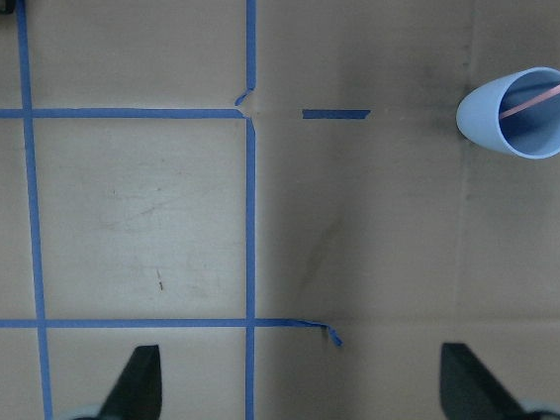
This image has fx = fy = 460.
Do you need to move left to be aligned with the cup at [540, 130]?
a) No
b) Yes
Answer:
a
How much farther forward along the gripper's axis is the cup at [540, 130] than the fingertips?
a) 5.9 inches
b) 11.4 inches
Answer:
b
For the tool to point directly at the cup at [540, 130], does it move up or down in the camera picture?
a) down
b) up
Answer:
b
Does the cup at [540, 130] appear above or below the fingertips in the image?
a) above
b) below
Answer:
a
